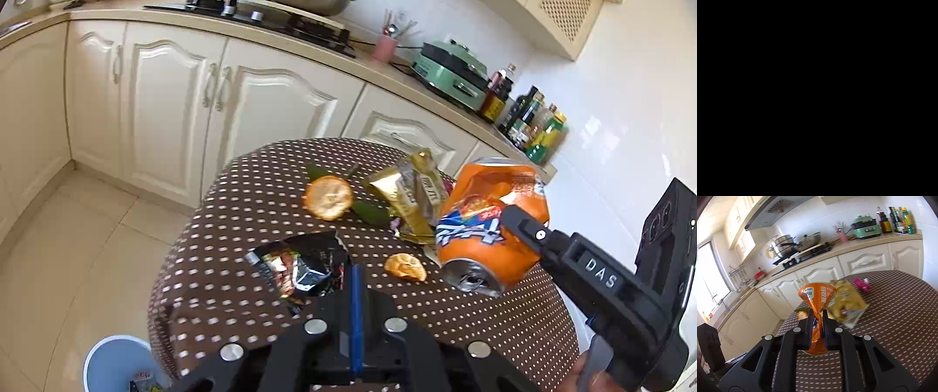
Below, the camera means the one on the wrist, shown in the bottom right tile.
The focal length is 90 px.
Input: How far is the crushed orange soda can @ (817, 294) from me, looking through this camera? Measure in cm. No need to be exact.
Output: 11 cm.
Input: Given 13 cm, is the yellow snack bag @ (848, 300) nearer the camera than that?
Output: Nope.
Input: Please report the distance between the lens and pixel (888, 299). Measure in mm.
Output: 208 mm.
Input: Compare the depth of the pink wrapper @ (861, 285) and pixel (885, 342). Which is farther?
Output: The pink wrapper @ (861, 285).
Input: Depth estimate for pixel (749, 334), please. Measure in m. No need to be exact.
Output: 0.90 m.
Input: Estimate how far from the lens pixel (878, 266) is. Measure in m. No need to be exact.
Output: 0.59 m.
